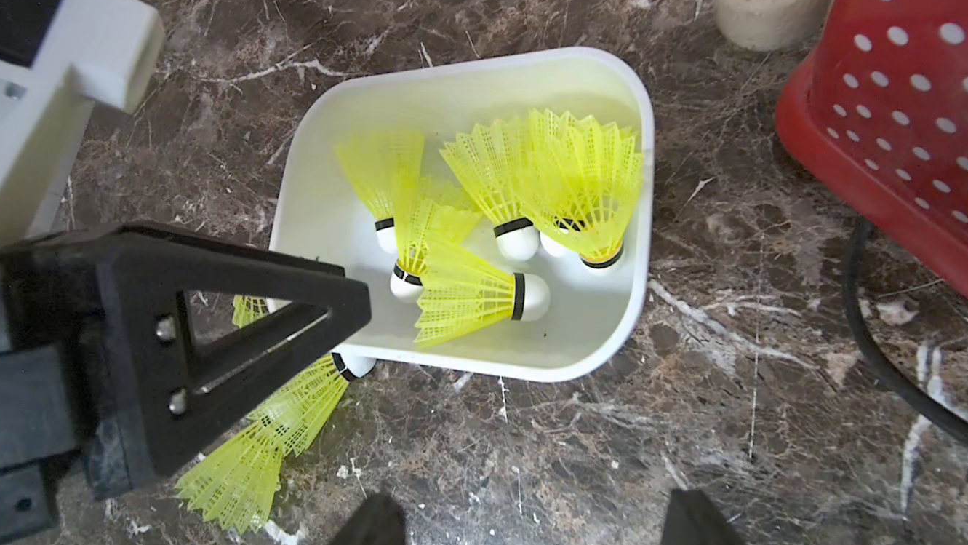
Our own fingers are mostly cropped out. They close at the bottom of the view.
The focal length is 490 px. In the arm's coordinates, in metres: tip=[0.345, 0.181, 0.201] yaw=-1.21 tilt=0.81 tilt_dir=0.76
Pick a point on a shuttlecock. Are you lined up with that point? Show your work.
Shuttlecock: pixel (471, 297)
Going straight down, the gripper lands at: (670, 432)
Gap right in the image ≈ -0.104 m
Gap up in the image ≈ 0.069 m
Image right, in the arm's axes = (cos(yaw), sin(yaw)) = (cos(-1.21), sin(-1.21)) = (0.353, -0.936)
Image up, in the arm's axes = (-sin(yaw), cos(yaw)) = (0.936, 0.353)
Move = gap right × image right + gap up × image up = -0.104 × (0.353, -0.936) + 0.069 × (0.936, 0.353) = (0.028, 0.122) m
Goal = tip + move = (0.345, 0.181) + (0.028, 0.122) = (0.373, 0.303) m
Length of the move = √(0.028² + 0.122²) = 0.125 m
Lined up (within 0.02 m)? 0.125 ≥ 0.02, so no
